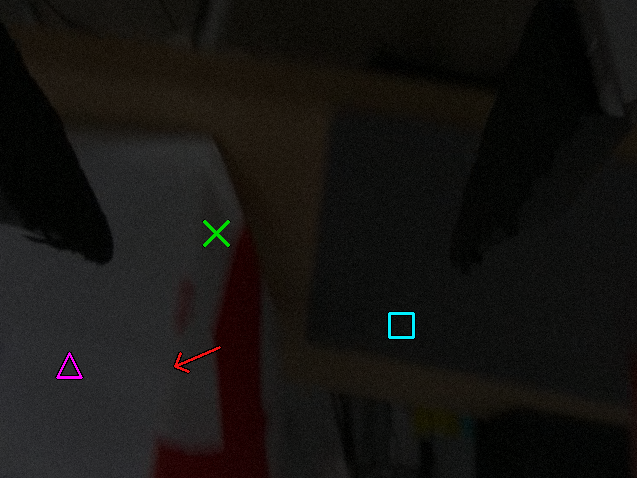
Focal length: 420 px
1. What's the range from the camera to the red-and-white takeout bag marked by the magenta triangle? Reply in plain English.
Looking through the camera, the red-and-white takeout bag marked by the magenta triangle is about 8.3 inches away.
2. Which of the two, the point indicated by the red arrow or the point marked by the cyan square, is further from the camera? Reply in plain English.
Of the point indicated by the red arrow and the point marked by the cyan square, the more remote from the camera is the point marked by the cyan square.
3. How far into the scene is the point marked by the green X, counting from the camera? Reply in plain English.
The camera is separated from the point marked by the green X by 9.8 inches.
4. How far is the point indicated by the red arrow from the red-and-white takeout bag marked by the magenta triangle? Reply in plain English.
As the crow flies, the point indicated by the red arrow to the red-and-white takeout bag marked by the magenta triangle is 2.1 inches.
